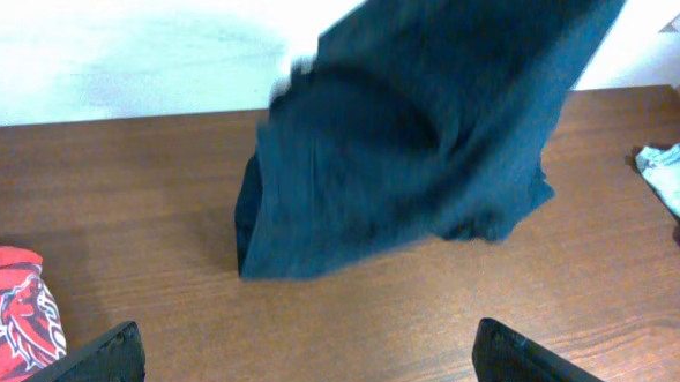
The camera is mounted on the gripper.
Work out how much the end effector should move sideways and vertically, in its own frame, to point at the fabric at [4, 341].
Go 23.4 cm to the left and 14.3 cm down.
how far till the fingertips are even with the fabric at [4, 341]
About 13.7 cm, forward only.
